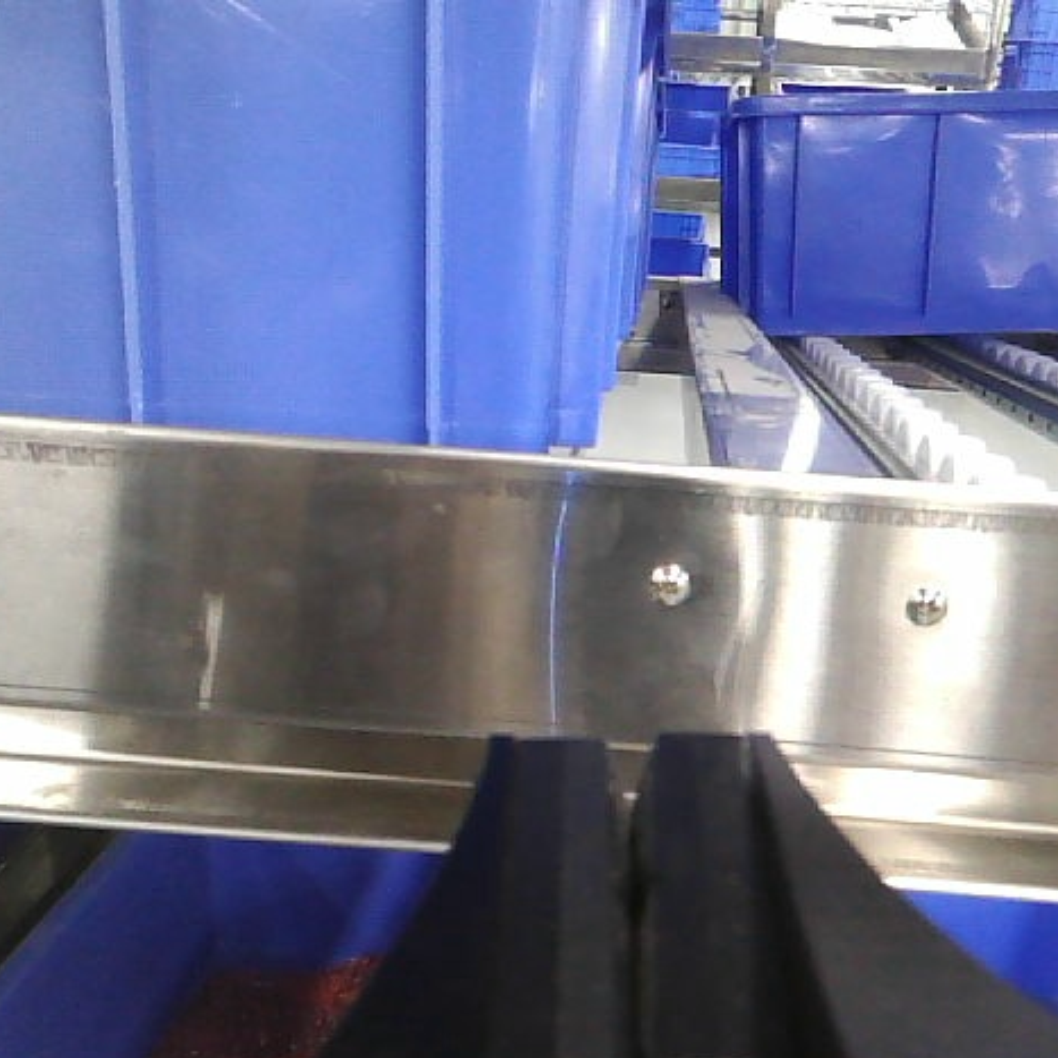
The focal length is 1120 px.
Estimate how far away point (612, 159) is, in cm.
27.7
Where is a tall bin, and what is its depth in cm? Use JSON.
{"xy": [288, 216], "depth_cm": 23.7}
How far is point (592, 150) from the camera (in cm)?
25.7
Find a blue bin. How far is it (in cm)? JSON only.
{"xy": [882, 214], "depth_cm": 79.1}
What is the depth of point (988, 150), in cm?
77.2
